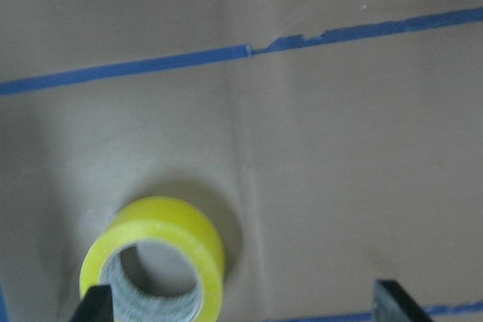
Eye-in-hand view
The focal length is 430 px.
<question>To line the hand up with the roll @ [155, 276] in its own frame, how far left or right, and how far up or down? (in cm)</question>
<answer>left 5.9, down 8.3</answer>
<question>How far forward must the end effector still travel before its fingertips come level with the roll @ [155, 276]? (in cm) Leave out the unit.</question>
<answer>20.8</answer>
